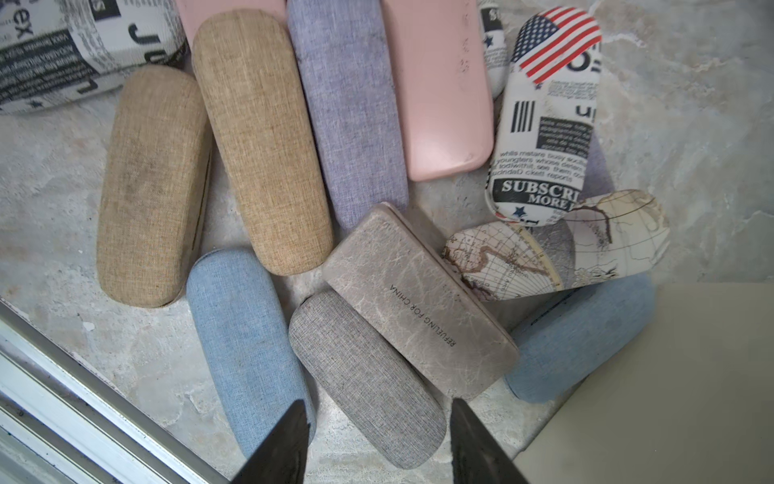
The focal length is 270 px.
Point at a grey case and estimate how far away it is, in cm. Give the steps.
Position in the image: (363, 378)
Endpoints: (301, 304), (434, 453)
Span in the image = √((434 − 301)² + (453 − 304)²) = 200 px
Real span ≈ 15.8 cm
Depth = focal length × real span ÷ span in the image = 270 × 15.8 ÷ 200 = 21.3 cm
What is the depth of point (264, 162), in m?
0.181
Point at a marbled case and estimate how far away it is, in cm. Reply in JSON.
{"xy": [418, 301], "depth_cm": 19.9}
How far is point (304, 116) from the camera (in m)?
0.182
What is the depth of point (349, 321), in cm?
20.7
